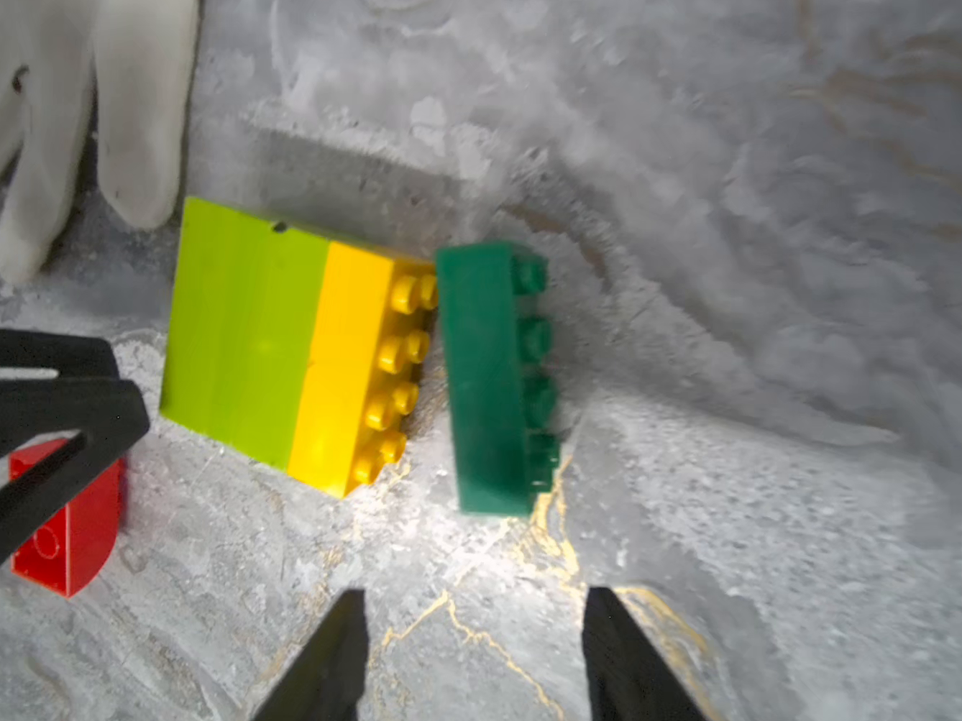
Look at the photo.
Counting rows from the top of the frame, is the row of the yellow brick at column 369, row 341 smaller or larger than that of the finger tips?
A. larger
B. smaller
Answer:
B
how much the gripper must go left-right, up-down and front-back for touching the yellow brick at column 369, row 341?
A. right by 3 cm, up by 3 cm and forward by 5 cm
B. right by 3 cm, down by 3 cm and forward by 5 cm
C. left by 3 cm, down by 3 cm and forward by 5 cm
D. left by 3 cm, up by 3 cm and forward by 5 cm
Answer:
D
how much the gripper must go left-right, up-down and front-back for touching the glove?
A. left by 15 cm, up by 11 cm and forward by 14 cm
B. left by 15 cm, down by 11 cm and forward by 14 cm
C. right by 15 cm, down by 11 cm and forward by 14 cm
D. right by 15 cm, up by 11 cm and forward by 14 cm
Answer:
A
